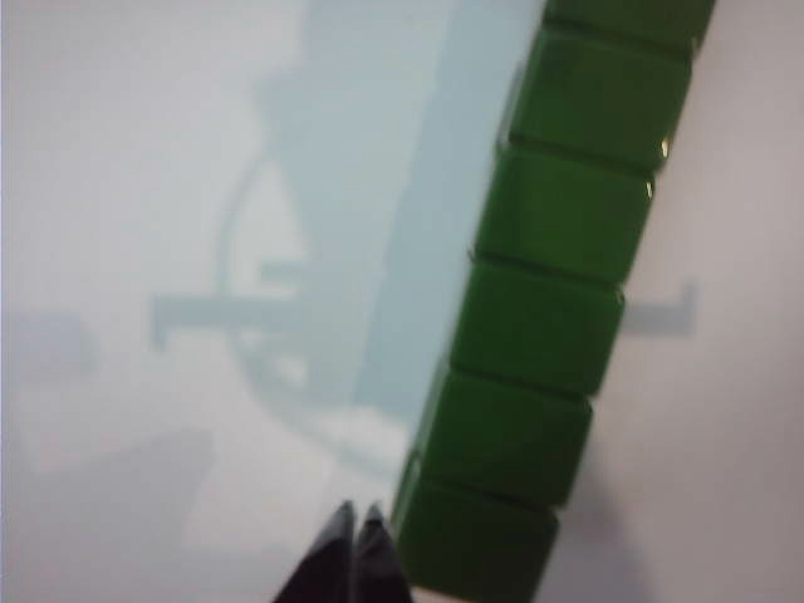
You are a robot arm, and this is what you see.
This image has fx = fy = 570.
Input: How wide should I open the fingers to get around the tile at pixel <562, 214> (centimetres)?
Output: 2.9cm.
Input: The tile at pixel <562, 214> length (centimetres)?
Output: 4.3cm.
